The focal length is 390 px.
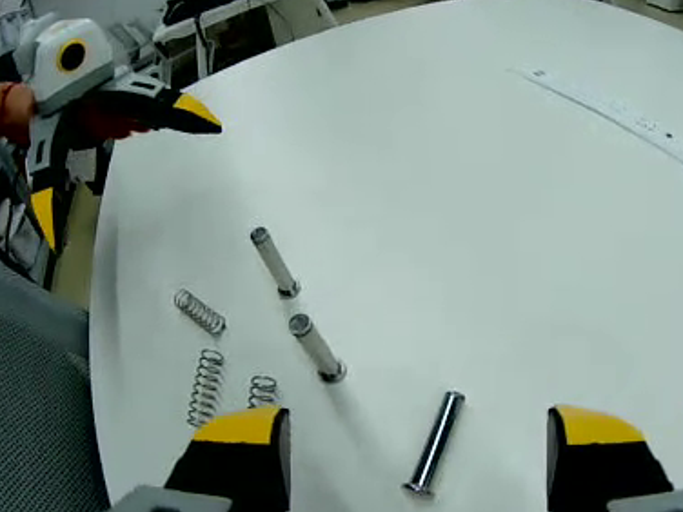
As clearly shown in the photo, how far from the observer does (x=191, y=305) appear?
0.910 feet

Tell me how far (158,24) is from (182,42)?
434 millimetres

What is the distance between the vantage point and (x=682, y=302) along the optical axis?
7.03 inches

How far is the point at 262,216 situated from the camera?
0.340m

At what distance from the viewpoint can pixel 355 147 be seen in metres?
0.379

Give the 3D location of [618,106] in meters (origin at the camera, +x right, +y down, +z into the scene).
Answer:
(0.320, -0.178, 0.338)

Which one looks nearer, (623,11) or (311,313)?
(311,313)

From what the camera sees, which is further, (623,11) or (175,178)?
(623,11)

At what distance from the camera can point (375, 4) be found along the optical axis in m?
3.879

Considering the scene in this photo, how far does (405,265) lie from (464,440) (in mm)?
127

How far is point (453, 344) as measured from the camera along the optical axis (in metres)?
0.216

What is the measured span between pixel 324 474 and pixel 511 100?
0.413 meters

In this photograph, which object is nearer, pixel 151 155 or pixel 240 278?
pixel 240 278

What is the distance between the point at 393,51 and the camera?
0.561 m

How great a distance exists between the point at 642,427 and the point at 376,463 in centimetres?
14.7

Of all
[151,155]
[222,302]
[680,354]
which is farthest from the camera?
[151,155]

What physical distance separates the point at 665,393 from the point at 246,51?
3.585 m

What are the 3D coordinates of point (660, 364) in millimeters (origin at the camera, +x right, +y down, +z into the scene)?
(183, 70, 161)

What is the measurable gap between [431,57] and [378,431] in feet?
1.728

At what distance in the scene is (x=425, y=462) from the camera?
167 mm

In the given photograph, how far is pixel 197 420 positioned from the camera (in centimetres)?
22.2

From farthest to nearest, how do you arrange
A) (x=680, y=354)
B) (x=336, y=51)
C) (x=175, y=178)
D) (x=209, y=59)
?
(x=209, y=59), (x=336, y=51), (x=175, y=178), (x=680, y=354)

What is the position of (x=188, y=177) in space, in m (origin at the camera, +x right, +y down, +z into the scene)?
(-0.188, -0.090, 0.430)
